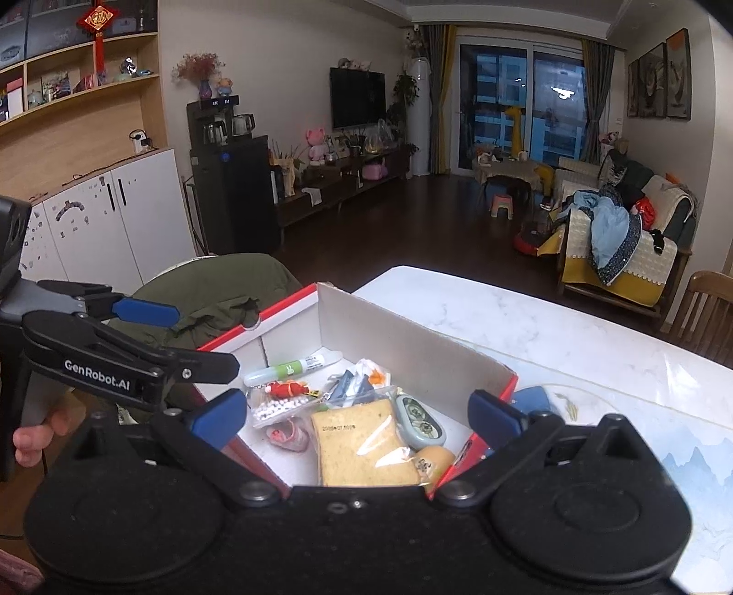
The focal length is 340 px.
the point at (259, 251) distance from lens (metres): 2.358
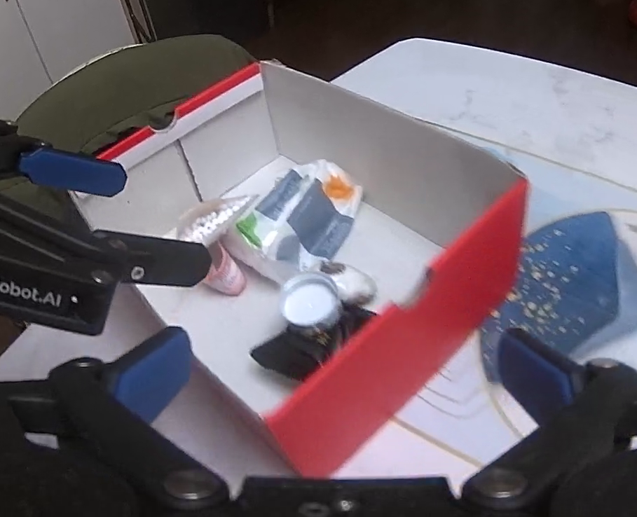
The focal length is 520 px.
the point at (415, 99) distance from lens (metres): 0.559
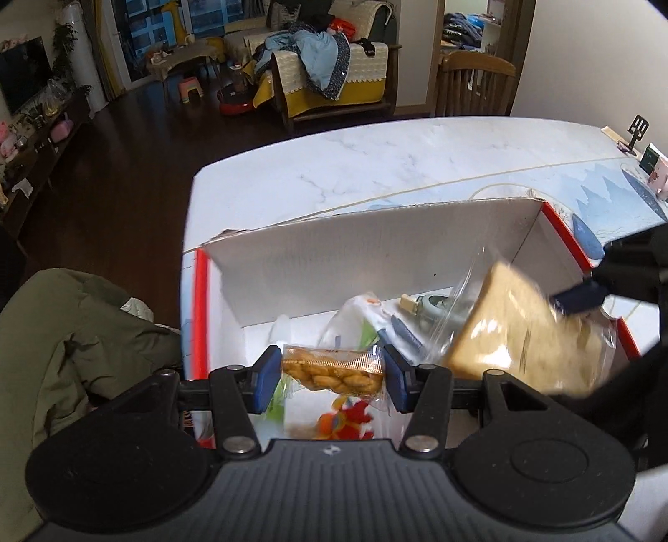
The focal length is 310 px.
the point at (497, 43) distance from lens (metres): 1.905
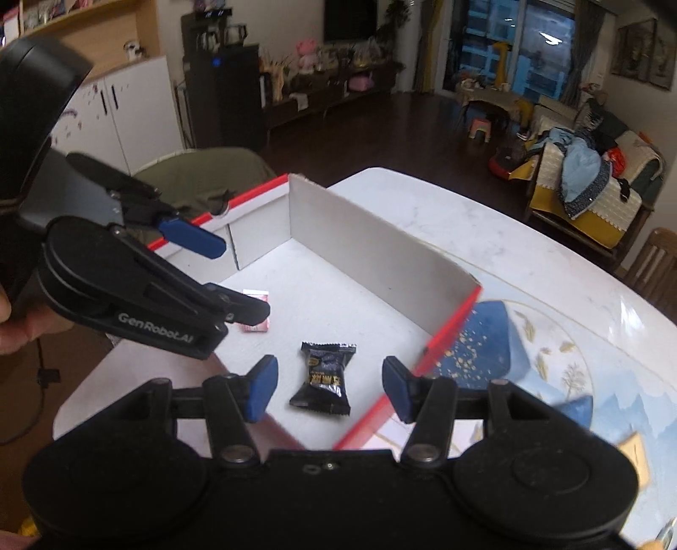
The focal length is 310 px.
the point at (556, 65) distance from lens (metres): 2.615
